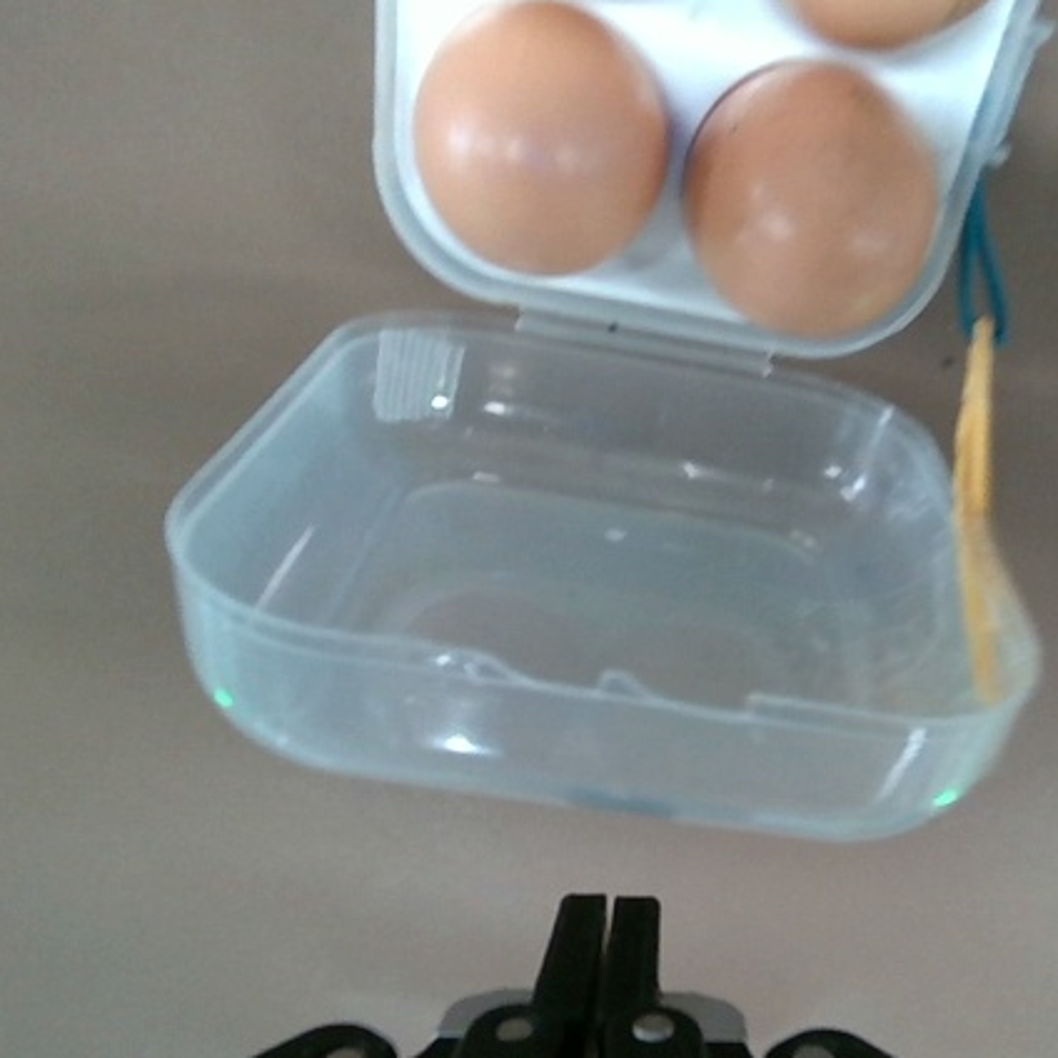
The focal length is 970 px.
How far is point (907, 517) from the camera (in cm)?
17.2
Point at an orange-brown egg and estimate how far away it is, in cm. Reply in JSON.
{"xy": [540, 111], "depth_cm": 14.7}
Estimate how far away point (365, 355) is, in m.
0.17
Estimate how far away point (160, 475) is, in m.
0.24
